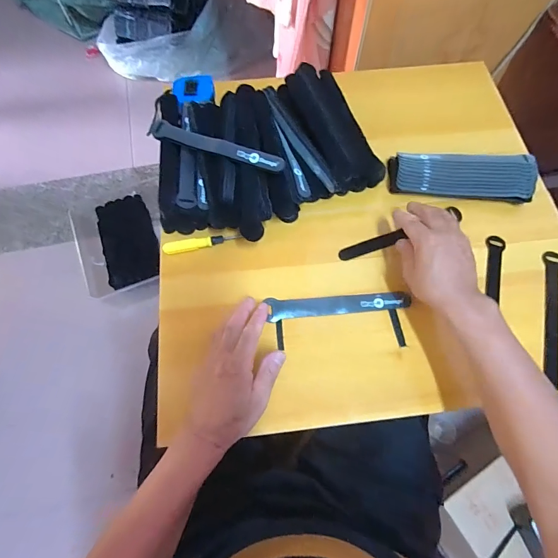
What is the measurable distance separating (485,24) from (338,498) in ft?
2.911

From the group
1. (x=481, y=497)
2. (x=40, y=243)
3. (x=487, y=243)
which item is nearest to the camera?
(x=487, y=243)

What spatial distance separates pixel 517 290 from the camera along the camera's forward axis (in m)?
0.490

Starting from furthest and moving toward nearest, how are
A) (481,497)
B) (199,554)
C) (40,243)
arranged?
(40,243)
(481,497)
(199,554)

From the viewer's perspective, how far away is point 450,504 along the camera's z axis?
0.633 m

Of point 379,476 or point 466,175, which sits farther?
point 466,175

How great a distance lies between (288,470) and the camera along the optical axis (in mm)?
478

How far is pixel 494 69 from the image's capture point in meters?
0.782

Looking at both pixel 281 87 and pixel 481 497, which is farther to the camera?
pixel 481 497

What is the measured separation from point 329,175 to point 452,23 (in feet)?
1.587

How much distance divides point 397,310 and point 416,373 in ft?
0.279

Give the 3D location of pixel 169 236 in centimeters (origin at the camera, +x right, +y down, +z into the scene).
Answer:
(-16.4, -6.4, 53.0)

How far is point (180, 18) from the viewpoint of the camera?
122.5 cm

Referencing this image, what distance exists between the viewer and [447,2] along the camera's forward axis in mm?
663

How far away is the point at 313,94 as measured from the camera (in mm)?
536

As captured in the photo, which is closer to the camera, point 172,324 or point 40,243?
point 172,324

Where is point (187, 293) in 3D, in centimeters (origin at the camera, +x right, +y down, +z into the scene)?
(-12.3, 2.0, 47.4)

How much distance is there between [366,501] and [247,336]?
0.832ft

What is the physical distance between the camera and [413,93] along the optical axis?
0.660 metres

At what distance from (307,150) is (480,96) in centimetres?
36.4

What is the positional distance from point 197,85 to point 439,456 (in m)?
0.903

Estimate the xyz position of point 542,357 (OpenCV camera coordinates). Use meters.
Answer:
(0.337, 0.101, 0.454)

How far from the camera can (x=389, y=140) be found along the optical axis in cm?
63.7
